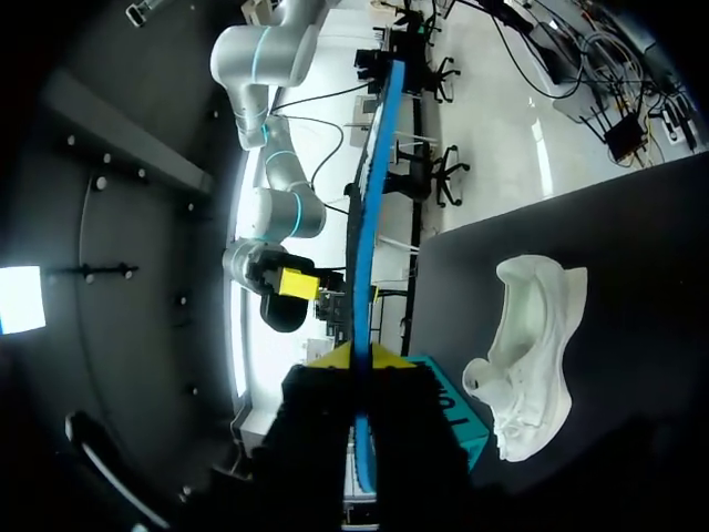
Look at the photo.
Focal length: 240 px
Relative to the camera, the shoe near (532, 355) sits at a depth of 0.175 m.
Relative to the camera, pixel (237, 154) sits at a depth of 2.986 m.
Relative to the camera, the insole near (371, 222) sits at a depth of 0.087 m.
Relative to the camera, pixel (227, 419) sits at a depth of 3.080 m.
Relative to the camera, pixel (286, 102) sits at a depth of 3.217 m.
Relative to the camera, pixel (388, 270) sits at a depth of 3.410 m.
